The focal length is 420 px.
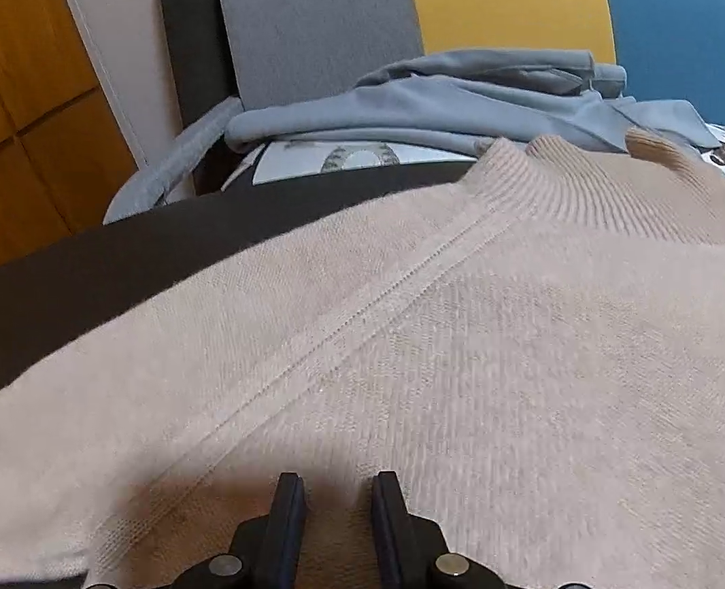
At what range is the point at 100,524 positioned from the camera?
12.0 cm

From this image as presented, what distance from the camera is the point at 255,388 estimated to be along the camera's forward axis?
154 mm

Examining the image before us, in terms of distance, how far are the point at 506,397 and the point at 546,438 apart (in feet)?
0.066

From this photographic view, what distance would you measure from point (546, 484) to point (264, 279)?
0.503 feet

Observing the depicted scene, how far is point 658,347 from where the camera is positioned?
0.134m

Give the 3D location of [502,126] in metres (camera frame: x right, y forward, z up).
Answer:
(0.193, 0.530, 0.241)

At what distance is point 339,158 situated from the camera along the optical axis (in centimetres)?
56.0

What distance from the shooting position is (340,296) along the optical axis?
18.2 cm

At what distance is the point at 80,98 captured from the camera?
904mm

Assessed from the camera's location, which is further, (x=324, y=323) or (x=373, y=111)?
(x=373, y=111)

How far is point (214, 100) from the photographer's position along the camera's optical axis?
828mm

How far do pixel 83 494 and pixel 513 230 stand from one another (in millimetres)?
234

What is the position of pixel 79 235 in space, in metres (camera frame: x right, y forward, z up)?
(-0.307, 0.383, 0.080)

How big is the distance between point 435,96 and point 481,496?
59.4 centimetres

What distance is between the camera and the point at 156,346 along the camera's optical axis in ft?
0.610

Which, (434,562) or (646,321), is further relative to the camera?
(646,321)

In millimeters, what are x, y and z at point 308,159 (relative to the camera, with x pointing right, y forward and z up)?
(-73, 573, 194)

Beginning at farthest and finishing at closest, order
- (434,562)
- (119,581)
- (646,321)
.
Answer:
(646,321) → (119,581) → (434,562)

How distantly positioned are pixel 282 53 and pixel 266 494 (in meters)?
0.825

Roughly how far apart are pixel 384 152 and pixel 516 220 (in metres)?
0.386

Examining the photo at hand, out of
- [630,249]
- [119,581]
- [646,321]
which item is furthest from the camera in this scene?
[630,249]

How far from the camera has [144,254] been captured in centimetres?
29.8

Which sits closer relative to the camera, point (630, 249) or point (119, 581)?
point (119, 581)
